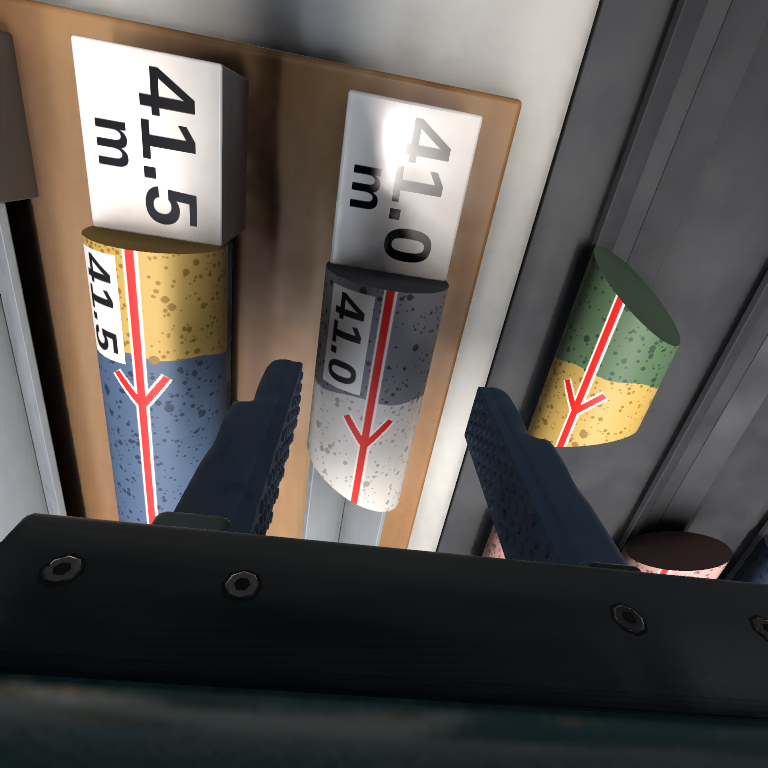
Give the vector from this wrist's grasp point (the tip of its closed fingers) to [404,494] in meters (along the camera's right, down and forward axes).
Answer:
(0.010, 0.053, 0.089)

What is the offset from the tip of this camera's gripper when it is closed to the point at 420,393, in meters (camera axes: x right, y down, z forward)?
(0.012, -0.002, 0.012)

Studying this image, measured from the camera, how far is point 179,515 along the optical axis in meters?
0.076

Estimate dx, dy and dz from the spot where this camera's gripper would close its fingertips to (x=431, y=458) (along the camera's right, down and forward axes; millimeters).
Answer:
(24, 35, 93)

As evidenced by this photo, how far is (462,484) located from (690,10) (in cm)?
21.3

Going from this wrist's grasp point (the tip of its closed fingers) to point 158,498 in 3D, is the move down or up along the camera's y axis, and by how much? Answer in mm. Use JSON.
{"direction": "down", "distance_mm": 37}

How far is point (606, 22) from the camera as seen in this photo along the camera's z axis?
15.8cm

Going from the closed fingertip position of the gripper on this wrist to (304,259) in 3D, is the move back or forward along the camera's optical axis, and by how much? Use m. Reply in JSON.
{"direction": "forward", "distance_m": 0.031}

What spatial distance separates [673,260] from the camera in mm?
197

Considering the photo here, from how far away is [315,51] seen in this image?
0.162 m

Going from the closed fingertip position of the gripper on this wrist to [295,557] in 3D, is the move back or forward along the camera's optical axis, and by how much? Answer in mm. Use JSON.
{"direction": "back", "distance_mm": 92}

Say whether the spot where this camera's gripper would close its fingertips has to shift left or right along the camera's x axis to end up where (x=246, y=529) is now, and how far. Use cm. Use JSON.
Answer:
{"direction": "left", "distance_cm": 2.5}

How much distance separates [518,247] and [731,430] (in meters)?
0.151

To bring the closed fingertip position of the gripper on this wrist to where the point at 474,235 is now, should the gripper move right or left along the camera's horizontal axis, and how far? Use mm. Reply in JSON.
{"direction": "right", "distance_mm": 35}

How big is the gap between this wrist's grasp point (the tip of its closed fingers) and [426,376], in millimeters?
20

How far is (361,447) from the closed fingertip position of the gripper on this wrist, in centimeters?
2.2

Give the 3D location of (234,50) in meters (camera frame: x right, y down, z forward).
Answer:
(-0.050, -0.111, 0.152)

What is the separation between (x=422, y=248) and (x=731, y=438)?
0.200 metres

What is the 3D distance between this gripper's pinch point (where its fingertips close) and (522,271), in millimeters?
91

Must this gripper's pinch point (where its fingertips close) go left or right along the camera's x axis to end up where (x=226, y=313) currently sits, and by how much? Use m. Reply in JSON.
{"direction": "left", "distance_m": 0.057}
